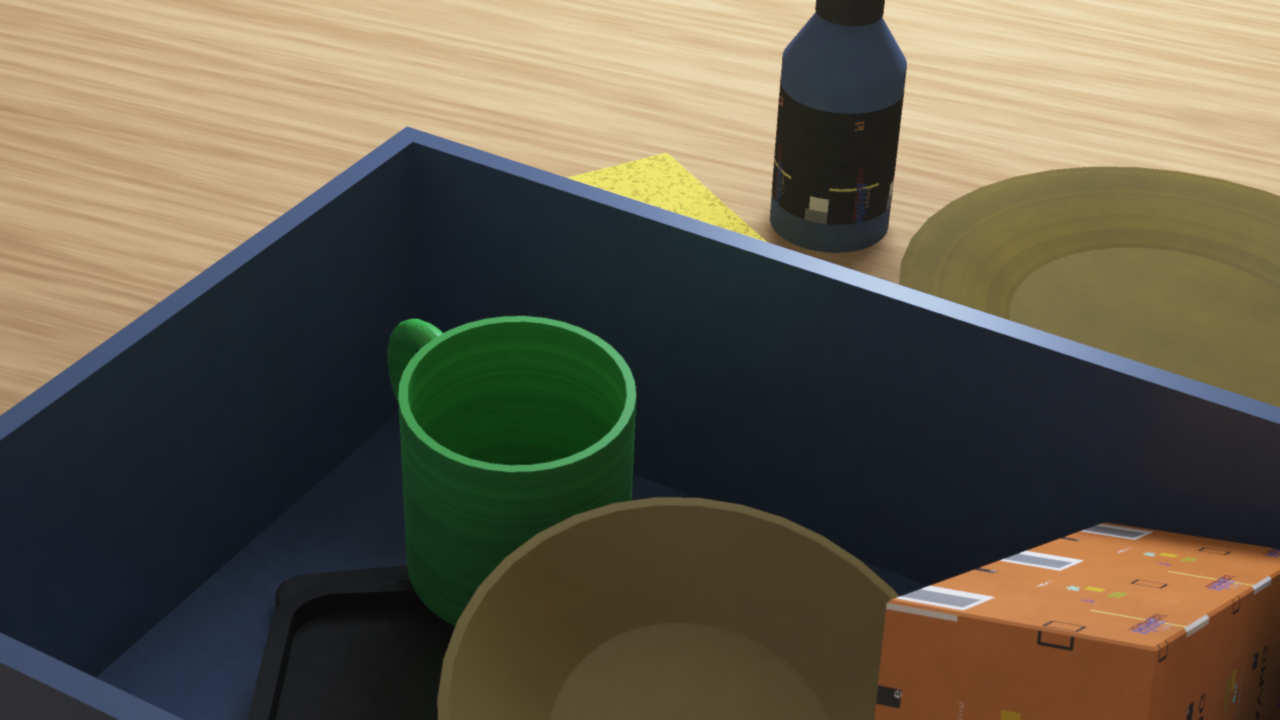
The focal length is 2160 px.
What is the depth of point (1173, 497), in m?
0.717
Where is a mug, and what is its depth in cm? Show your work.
Position in the image: (503, 419)
Opposite edges: (402, 475), (633, 453)
Apparent size = √((633 − 402)² + (475 − 453)²) = 232 px
True size ≈ 7.6 cm
Depth = focal length × true size / apparent size = 2160 × 7.6 / 232 = 70.8 cm
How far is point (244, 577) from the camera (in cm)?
78.3
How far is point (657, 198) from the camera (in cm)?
94.1
